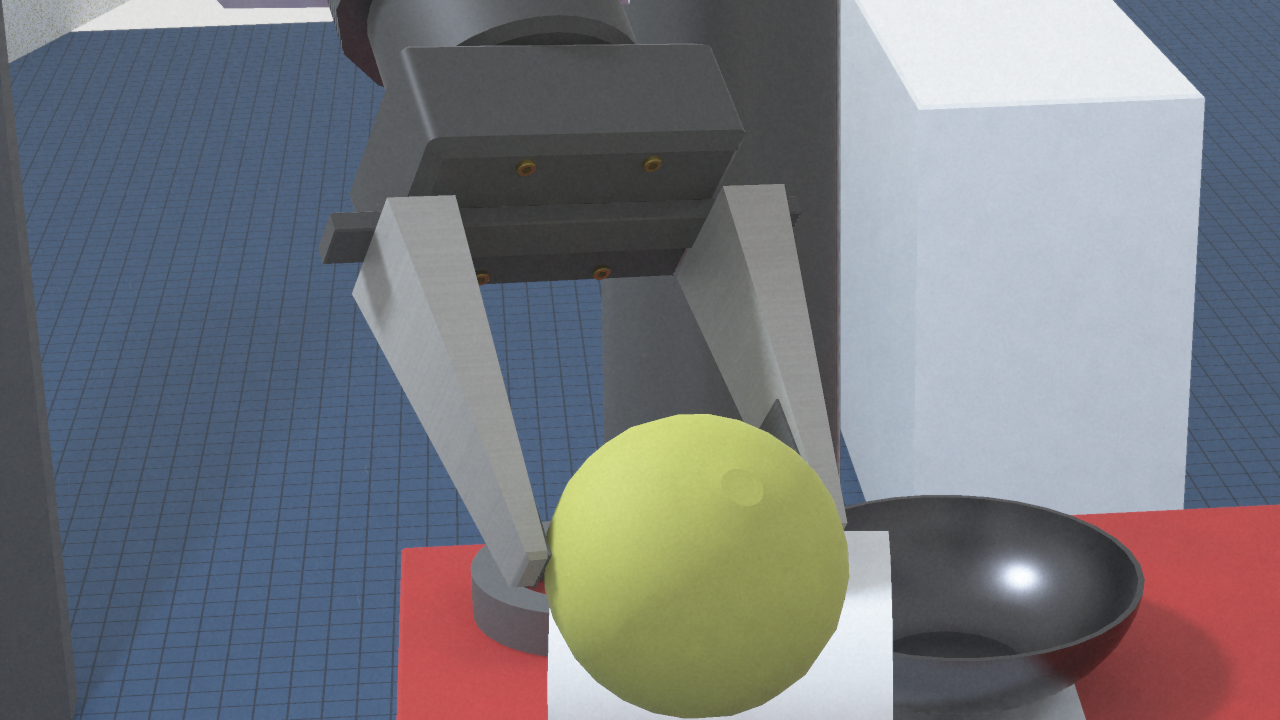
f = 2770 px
The distance between the lens and pixel (538, 692) is 133 cm.
The real-world distance between the bowl near (997, 599) and pixel (295, 357) is approximately 268 cm.
Between pixel (2, 269) and the bowl near (997, 599), the one more in the foreground is the bowl near (997, 599).
In this image, the depth of pixel (295, 357) is roughly 397 cm.
